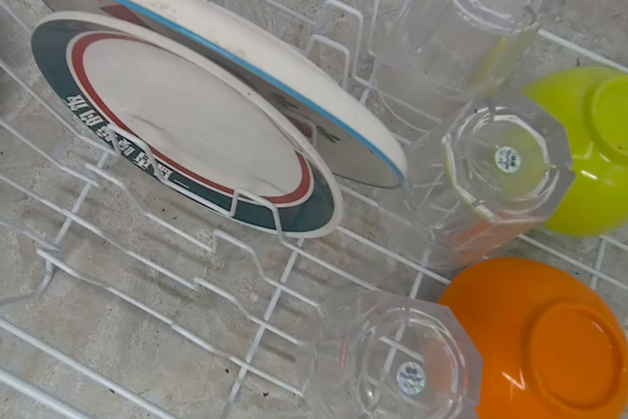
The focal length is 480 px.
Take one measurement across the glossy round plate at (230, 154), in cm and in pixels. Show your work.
Physical span ~ 16.9 cm
Opposite edges: (35, 29), (339, 215)
Apparent span = sqrt((339 - 35)**2 + (215 - 29)**2) = 356 px
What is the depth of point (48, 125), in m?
0.358
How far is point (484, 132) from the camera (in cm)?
24.8
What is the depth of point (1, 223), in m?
0.316
